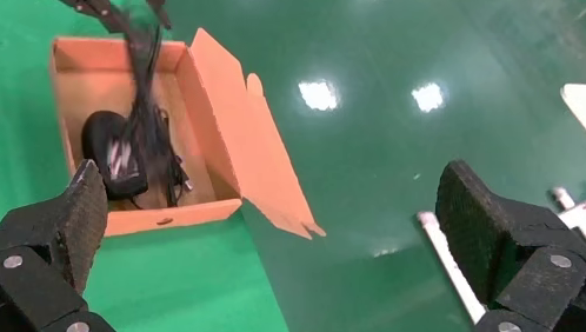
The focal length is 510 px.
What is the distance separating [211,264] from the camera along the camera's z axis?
592 mm

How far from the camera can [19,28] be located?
0.618 meters

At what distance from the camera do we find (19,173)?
1.717 ft

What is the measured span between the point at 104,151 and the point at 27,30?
0.753ft

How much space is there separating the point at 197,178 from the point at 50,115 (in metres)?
0.191

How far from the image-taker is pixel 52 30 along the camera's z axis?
0.645 m

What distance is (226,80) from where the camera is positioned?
0.738 m

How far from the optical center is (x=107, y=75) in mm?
644

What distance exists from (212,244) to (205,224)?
2.6 centimetres

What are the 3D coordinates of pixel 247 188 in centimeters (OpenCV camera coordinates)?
(-5.7, 2.7, 62.7)

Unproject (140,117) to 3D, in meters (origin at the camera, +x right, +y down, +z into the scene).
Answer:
(-0.167, -0.054, 0.546)

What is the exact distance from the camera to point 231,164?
0.609 meters

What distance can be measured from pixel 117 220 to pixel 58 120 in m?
0.158

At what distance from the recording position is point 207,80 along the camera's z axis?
26.69 inches

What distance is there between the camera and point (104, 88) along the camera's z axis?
63.1 cm

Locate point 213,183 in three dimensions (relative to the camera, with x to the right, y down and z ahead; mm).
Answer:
(-100, 21, 635)
